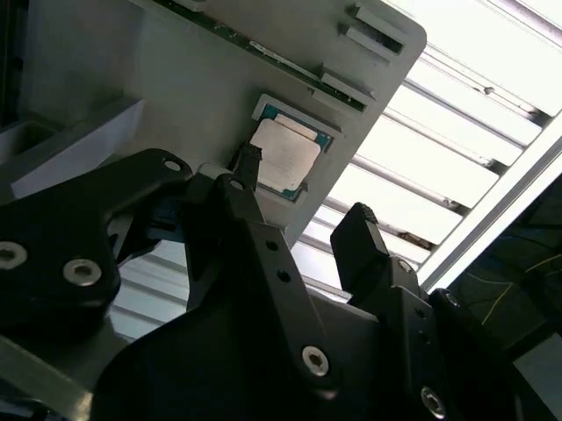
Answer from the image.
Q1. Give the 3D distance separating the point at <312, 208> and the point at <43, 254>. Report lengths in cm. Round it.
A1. 21 cm.

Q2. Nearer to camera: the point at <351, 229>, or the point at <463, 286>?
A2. The point at <351, 229>.

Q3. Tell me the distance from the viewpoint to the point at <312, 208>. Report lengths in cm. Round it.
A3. 26 cm.

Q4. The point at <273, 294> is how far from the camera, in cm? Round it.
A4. 7 cm.

